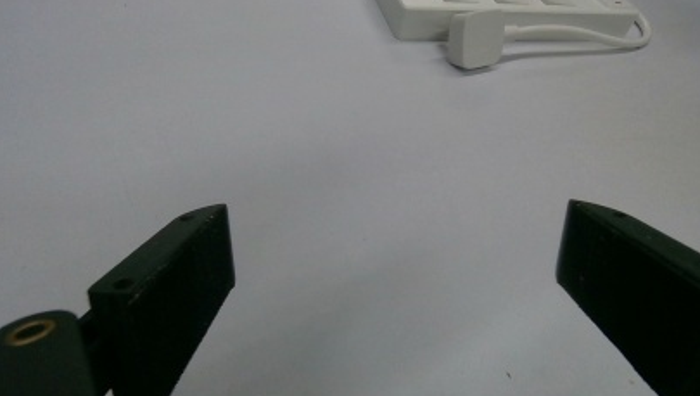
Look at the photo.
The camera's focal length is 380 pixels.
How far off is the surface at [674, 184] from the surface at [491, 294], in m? ~0.154 m.
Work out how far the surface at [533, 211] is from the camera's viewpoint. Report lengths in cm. ~19.2 cm.
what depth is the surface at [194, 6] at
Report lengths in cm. ~27.3 cm.
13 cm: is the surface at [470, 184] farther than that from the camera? Yes.
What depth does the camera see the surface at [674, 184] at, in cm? ~21.9 cm.
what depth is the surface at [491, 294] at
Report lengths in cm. ~16.1 cm.
